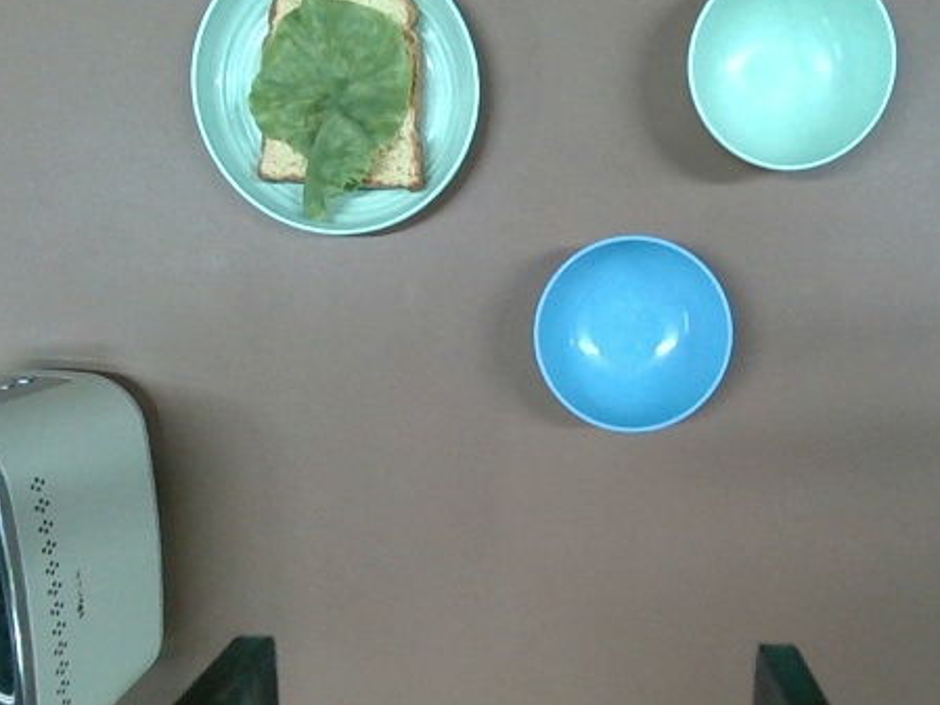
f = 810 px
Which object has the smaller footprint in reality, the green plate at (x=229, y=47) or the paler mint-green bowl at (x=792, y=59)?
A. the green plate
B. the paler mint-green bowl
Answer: B. the paler mint-green bowl
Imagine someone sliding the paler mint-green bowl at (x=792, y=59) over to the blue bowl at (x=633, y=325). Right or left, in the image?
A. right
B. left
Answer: B. left
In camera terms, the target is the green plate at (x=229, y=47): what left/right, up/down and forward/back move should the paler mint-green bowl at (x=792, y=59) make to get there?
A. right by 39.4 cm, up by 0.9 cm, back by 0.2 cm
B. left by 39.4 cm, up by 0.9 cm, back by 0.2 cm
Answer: B. left by 39.4 cm, up by 0.9 cm, back by 0.2 cm
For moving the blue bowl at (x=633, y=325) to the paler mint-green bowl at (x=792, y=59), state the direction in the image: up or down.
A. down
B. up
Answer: B. up
